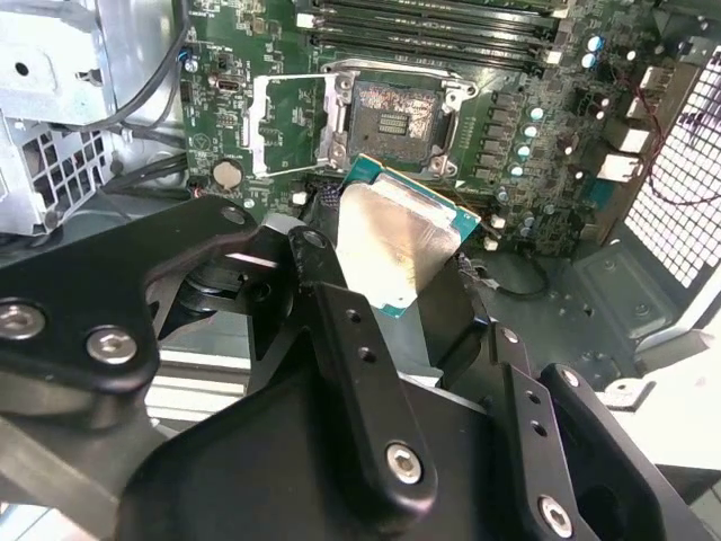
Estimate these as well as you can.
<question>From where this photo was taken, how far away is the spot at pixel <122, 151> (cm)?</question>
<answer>33.7 cm</answer>
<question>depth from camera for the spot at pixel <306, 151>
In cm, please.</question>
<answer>31.7 cm</answer>
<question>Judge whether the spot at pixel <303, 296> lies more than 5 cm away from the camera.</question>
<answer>yes</answer>
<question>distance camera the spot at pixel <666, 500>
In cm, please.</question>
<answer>8.3 cm</answer>
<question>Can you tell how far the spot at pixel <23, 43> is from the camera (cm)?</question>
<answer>20.5 cm</answer>
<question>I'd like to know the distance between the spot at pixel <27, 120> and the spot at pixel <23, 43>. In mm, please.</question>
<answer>51 mm</answer>
